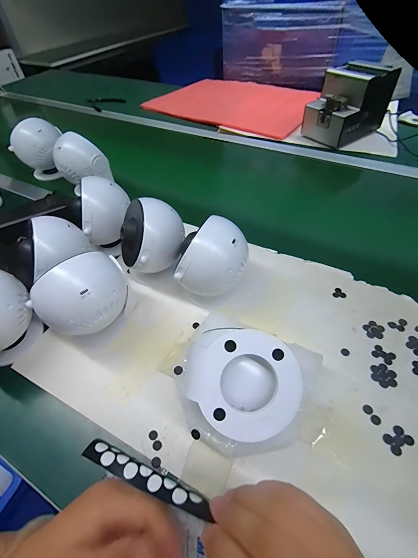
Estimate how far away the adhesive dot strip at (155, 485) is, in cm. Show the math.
Endpoints: (84, 450), (213, 518)
Actual size: about 10.1 cm
Size in pixels = sqrt((213 - 84)^2 + (518 - 450)^2) = 146 px
Focal length: about 280 px
Distance from the camera = focal length * actual size / size in pixels = 280 * 10.1 / 146 = 19.4 cm
